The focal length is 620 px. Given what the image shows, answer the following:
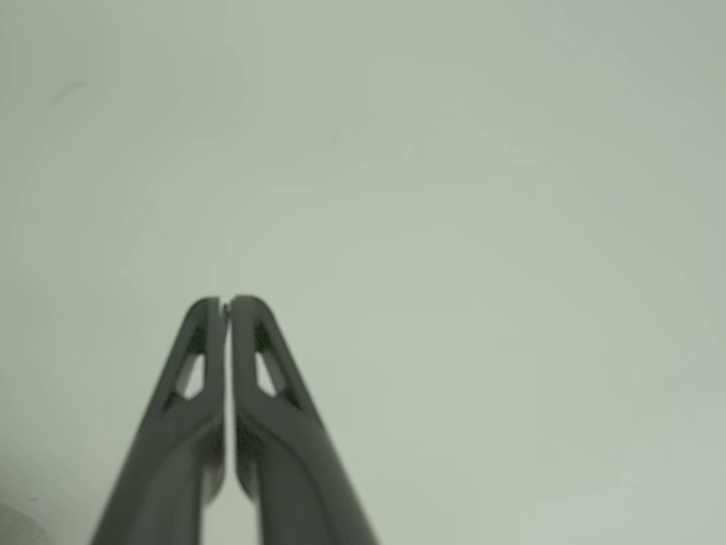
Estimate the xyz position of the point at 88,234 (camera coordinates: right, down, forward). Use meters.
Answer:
(-0.276, -0.039, 0.588)

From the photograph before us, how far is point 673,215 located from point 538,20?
0.855 feet

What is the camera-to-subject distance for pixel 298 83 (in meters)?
0.559

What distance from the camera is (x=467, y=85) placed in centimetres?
59.7

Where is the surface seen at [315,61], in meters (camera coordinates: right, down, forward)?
(-0.043, -0.187, 0.553)

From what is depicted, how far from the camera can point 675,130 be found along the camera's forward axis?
0.662m

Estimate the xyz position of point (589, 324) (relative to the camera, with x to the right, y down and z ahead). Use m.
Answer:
(0.244, 0.057, 0.770)

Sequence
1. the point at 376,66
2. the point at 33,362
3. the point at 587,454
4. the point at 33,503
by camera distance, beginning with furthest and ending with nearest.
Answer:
the point at 587,454, the point at 33,503, the point at 33,362, the point at 376,66

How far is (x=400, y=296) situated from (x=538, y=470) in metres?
0.350

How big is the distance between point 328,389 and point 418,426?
0.432ft

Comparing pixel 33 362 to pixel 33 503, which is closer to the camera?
pixel 33 362

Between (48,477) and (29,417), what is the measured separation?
10.8 cm

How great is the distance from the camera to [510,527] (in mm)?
944

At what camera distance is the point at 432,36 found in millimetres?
566

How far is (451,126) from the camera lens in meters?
0.613

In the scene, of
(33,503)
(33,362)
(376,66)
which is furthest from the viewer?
(33,503)

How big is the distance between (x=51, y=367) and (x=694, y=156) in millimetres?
704

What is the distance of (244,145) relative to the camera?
578 mm

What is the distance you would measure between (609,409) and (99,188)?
660 mm

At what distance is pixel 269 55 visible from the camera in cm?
54.0

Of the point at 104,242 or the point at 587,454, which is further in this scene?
the point at 587,454

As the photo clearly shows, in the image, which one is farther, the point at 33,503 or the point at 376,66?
the point at 33,503

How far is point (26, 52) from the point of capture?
48.8 cm
